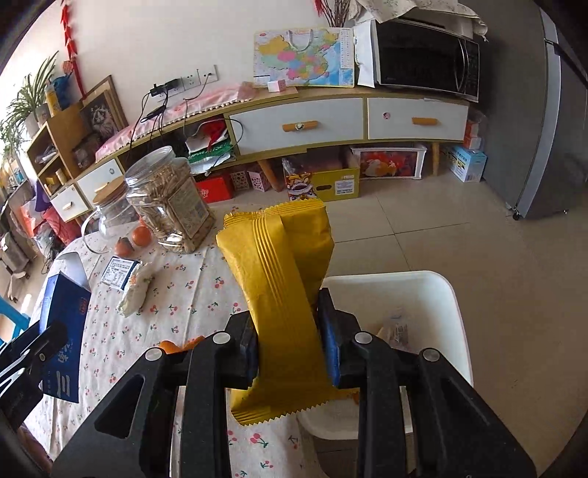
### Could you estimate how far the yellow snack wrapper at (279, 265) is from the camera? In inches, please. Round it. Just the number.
4

